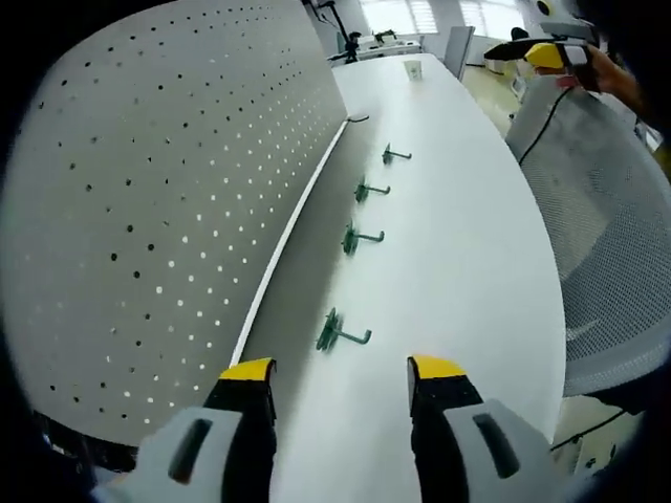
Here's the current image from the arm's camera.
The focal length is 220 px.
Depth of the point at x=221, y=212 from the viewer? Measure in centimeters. 20.0 cm
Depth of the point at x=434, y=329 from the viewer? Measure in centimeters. 18.2 cm
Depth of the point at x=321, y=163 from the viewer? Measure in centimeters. 39.3 cm
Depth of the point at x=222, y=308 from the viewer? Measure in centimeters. 20.6 cm
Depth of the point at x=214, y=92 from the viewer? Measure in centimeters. 15.6 cm
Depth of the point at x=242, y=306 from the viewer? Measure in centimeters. 23.5 cm
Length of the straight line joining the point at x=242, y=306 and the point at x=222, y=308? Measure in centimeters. 3.1 cm
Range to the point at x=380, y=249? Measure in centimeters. 24.8 cm
